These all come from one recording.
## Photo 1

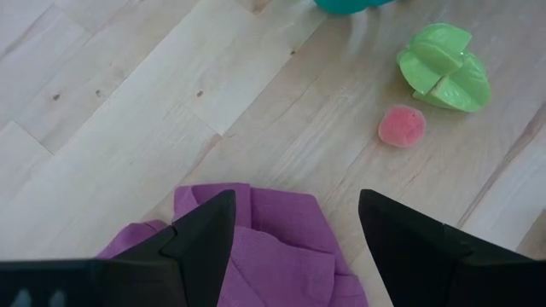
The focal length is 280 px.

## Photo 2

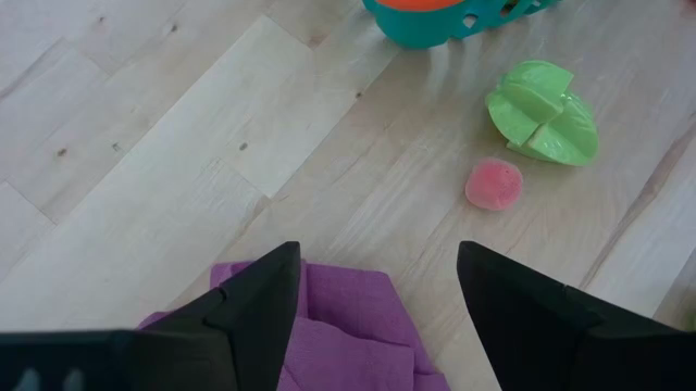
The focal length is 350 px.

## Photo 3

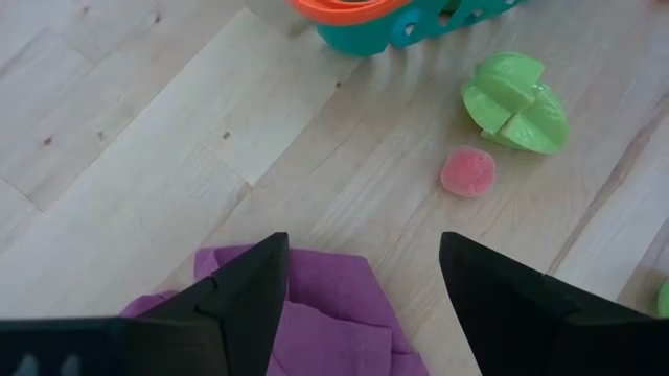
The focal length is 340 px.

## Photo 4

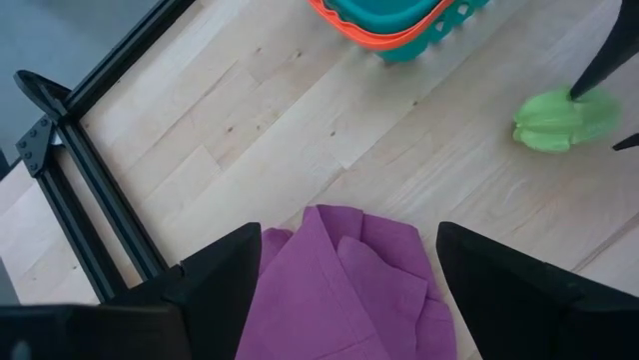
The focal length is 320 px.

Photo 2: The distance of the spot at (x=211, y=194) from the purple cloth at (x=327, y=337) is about 12.1 centimetres.
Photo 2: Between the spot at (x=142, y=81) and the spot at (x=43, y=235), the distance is 11.6 centimetres.
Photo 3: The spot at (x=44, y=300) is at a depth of 20.8 centimetres.
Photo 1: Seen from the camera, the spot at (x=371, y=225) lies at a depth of 9.5 centimetres.
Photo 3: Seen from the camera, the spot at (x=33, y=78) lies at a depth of 23.0 centimetres.
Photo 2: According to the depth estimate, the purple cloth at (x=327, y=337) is 16.2 centimetres from the camera.
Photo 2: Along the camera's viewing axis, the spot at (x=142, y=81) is 23.8 centimetres out.
